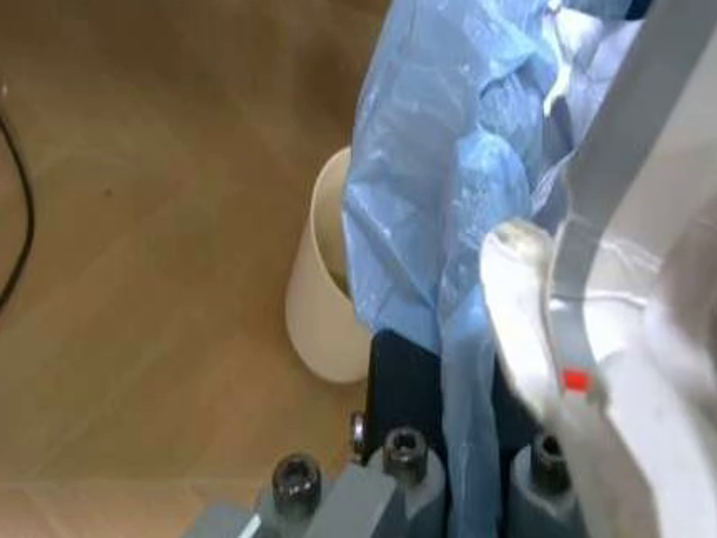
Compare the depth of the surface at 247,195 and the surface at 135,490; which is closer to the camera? Going with the surface at 135,490.
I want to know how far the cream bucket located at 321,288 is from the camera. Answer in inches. It's roughly 29.6 inches from the lens.
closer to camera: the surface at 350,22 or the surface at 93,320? That would be the surface at 93,320.
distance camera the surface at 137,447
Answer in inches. Approximately 31.1 inches.
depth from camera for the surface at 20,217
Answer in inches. Around 33.2 inches.
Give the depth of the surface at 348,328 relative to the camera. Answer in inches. The surface at 348,328 sits about 29.9 inches away.
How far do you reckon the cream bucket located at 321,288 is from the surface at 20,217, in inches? My estimate is 18.3 inches.
